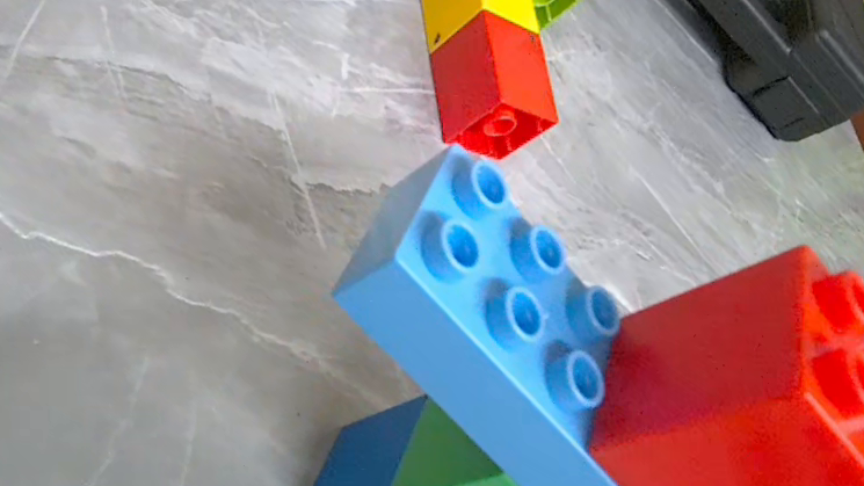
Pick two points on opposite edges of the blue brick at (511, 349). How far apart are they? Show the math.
Physical size ≈ 3.5 cm
Edges: (448, 412), (581, 281)
Apparent size = sqrt((581 - 448)^2 + (412 - 281)^2) = 187 px
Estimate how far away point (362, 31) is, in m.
0.293
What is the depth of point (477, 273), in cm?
13.5
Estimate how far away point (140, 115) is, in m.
0.220
